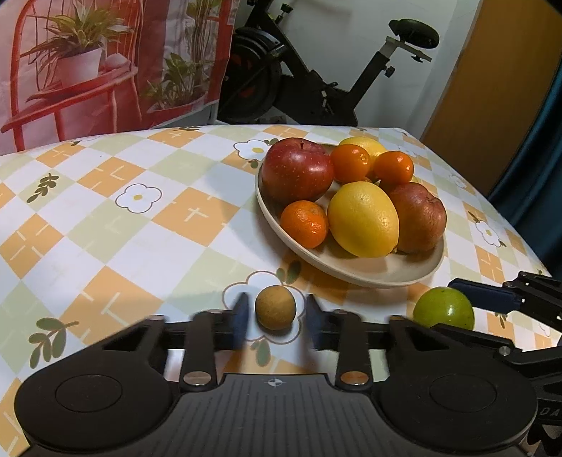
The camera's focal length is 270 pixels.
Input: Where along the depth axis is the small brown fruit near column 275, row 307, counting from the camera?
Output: 14.8 cm
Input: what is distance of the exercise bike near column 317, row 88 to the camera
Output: 92.6 cm
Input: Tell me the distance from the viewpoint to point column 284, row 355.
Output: 14.8 cm
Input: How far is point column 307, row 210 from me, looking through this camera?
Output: 19.4 cm
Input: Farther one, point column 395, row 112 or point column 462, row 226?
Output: Point column 395, row 112
